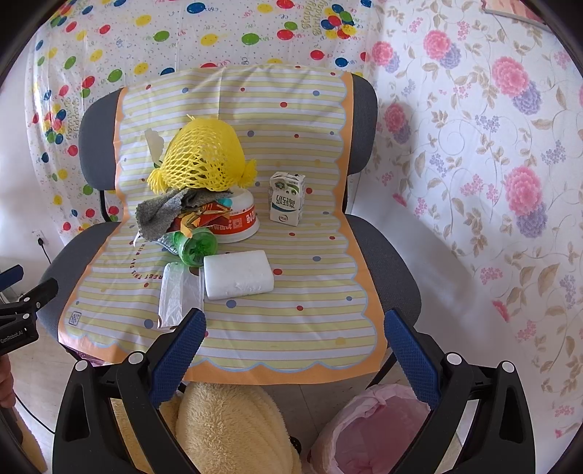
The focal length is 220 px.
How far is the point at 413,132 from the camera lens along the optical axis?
1.884 ft

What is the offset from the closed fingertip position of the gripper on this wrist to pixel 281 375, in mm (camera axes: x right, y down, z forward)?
(-19, 135, 142)

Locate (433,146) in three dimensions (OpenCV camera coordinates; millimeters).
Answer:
(410, -298, 517)

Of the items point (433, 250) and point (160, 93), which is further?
point (433, 250)

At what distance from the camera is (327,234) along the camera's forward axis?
0.472 metres

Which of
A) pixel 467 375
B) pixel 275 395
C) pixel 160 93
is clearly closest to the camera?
pixel 467 375

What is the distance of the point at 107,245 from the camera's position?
0.397 metres

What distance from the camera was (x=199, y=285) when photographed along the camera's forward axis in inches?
12.60

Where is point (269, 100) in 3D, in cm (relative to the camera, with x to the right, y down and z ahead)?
(-5.5, -32.2, 41.3)

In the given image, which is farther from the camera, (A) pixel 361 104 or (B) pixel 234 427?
(A) pixel 361 104

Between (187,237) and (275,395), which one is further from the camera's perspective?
(275,395)

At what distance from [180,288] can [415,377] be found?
325 mm

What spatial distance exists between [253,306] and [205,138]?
10.86 inches

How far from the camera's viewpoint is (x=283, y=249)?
0.427 metres

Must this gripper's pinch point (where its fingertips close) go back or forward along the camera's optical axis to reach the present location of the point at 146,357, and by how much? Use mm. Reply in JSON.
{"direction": "back", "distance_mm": 65}

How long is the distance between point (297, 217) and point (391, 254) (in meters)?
0.211

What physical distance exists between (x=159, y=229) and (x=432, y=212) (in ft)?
2.288

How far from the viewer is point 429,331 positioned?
0.638m

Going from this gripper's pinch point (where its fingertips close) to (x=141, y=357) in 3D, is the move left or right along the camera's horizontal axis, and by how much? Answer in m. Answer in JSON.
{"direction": "left", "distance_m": 0.060}

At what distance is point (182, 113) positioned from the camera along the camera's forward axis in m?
0.375

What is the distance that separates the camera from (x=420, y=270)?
2.209 ft

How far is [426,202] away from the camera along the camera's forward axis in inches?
23.57

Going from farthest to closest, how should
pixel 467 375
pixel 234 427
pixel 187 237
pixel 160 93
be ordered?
1. pixel 160 93
2. pixel 187 237
3. pixel 234 427
4. pixel 467 375

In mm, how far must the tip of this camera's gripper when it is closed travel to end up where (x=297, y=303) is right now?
208

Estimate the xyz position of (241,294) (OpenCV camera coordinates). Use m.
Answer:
(-0.079, 0.068, 0.324)

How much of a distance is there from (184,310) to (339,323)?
0.220 meters

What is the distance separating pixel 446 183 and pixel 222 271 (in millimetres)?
610
